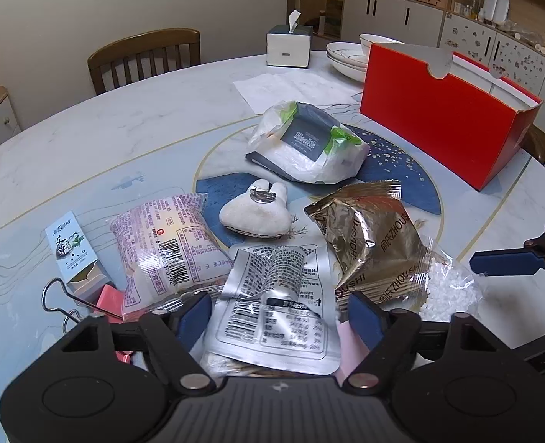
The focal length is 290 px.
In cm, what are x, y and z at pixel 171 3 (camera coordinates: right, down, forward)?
(-41.2, -87.6, 85.3)

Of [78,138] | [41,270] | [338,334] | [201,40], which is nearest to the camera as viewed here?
[338,334]

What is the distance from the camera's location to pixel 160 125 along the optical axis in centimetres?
35.2

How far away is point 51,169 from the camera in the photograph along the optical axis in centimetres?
29.4

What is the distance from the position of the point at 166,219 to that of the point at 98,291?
0.07 meters

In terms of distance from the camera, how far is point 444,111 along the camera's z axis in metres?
0.27

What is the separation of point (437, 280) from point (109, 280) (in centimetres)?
21.3

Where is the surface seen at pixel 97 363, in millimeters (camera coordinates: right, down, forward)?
(-46, 37, 59)

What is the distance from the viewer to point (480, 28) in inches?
47.21

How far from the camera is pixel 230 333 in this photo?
5.25 inches

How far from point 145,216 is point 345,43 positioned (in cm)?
57.5

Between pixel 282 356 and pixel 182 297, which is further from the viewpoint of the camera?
pixel 182 297

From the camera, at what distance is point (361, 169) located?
0.29m

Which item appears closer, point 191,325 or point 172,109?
point 191,325

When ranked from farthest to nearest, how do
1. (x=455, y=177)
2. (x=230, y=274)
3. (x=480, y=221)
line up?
(x=455, y=177) → (x=480, y=221) → (x=230, y=274)

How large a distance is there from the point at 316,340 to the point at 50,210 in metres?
0.29

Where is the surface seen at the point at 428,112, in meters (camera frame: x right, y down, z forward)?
(0.186, -0.132, 0.291)

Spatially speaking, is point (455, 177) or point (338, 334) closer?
point (338, 334)

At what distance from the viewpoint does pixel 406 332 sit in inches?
3.18

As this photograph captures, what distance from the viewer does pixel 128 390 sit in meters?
0.05

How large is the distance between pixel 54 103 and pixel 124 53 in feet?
1.14

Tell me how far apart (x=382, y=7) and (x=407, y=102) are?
2280mm

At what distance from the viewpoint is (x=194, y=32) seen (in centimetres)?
89.6
